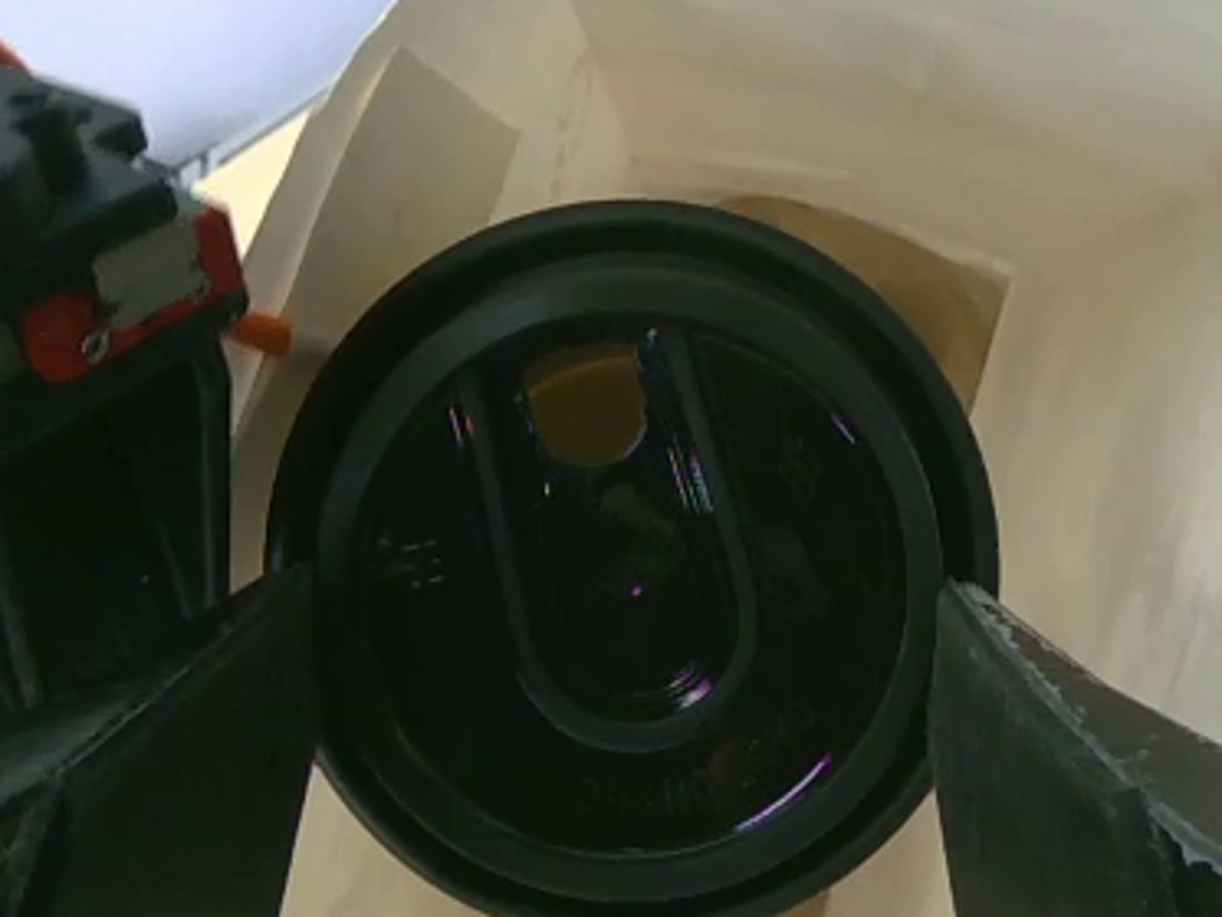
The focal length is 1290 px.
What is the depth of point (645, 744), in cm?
14.5
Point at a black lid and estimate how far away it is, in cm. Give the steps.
Location: (632, 491)
Opposite edges: (504, 916), (739, 222)
Size in pixels = sqrt((739 - 504)^2 + (916 - 222)^2) = 733 px
Actual size: about 8.4 cm
Depth = focal length * actual size / size in pixels = 1290 * 8.4 / 733 = 14.8 cm
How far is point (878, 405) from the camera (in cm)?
14.5
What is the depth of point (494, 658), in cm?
14.8
